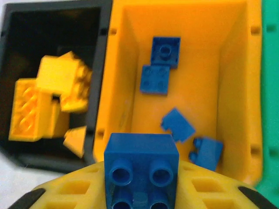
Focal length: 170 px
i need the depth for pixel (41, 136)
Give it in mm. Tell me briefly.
Approximately 184 mm.
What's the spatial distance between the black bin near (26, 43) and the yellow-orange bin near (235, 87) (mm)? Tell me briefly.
Around 232 mm, point to point.
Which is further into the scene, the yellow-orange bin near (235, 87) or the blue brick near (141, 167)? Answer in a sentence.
The yellow-orange bin is deeper.
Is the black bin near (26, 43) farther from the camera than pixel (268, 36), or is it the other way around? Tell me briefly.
The black bin near (26, 43), by depth.
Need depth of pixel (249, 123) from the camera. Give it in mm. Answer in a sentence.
Pixel (249, 123) sits about 118 mm away.
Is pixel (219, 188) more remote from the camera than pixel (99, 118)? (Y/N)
N.
